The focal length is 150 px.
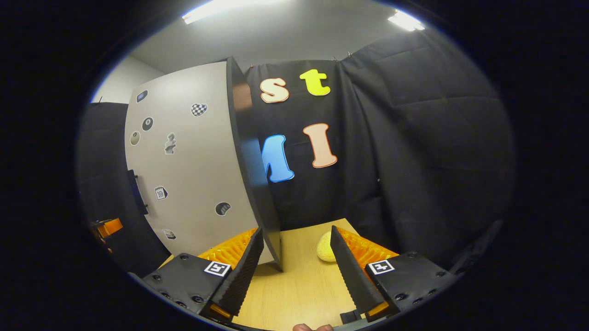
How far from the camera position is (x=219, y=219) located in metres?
0.096

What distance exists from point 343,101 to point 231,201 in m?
0.249

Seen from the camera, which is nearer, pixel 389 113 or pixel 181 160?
pixel 181 160

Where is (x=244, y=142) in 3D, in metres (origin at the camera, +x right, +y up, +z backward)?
(-0.041, 0.024, -0.110)

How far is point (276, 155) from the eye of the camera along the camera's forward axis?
0.746ft

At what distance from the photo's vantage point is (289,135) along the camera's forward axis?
0.229m

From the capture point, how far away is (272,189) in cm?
23.3

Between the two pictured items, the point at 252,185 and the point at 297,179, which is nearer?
the point at 252,185

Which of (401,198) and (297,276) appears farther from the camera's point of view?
(401,198)

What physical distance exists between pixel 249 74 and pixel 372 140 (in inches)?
9.89

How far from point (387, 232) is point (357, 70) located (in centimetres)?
33.9

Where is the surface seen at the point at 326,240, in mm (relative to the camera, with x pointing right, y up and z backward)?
(33, -86, -137)

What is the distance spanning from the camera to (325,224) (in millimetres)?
216

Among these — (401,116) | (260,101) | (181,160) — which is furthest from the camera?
(260,101)

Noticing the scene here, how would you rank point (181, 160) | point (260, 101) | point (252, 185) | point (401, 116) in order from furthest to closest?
1. point (260, 101)
2. point (401, 116)
3. point (252, 185)
4. point (181, 160)

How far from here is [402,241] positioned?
0.171m

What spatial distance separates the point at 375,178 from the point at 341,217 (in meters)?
0.104

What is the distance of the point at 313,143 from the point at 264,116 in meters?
0.094

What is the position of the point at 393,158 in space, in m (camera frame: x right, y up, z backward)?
(0.145, 0.018, -0.184)

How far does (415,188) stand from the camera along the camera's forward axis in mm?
156

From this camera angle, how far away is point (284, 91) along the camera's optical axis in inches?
8.81

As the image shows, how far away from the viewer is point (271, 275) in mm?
123

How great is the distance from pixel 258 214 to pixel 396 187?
19.9cm
